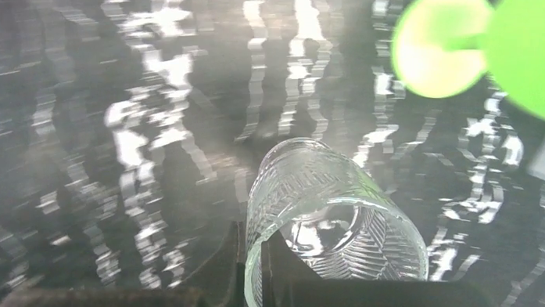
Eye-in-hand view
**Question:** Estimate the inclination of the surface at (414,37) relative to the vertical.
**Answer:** Around 85 degrees

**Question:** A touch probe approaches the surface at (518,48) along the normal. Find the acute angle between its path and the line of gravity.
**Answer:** Around 79 degrees

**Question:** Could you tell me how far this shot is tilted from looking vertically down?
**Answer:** Around 15 degrees

